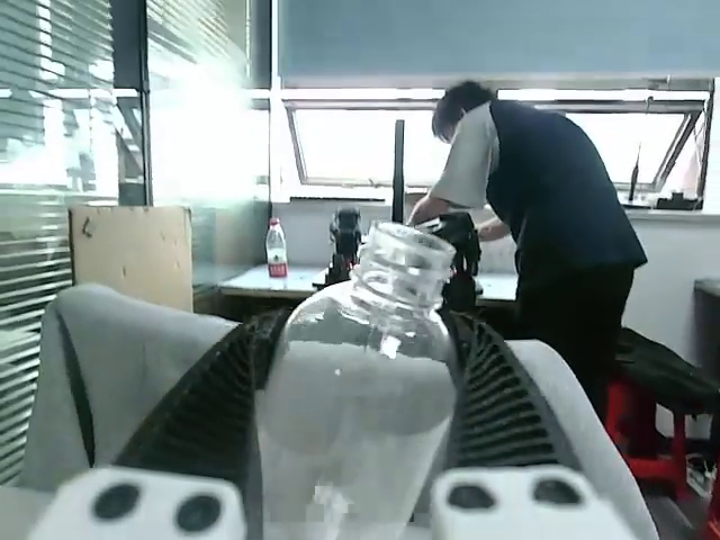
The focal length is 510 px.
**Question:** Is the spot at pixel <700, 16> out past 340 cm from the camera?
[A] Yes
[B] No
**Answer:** [B]

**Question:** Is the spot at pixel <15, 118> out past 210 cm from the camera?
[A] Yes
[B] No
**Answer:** [B]

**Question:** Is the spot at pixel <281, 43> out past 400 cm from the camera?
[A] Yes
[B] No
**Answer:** [B]

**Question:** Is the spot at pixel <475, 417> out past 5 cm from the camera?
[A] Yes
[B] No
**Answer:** [A]

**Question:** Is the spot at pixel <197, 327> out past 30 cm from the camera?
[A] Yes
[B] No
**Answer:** [A]

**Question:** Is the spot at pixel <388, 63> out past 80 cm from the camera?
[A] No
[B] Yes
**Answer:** [B]

